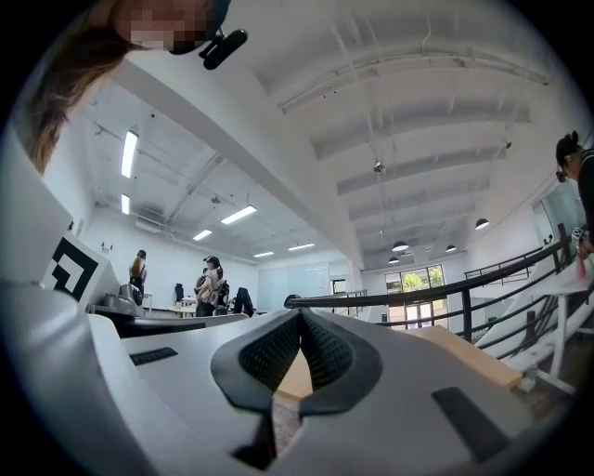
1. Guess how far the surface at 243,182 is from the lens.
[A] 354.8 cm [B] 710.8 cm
A
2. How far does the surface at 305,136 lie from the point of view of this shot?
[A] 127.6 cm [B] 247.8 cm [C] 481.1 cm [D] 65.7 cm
B
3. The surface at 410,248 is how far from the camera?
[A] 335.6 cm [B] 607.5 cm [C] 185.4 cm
B
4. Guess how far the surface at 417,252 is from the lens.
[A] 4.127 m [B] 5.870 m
B
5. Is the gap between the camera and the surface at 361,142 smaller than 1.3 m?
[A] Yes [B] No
B
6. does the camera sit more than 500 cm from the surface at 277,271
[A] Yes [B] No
A
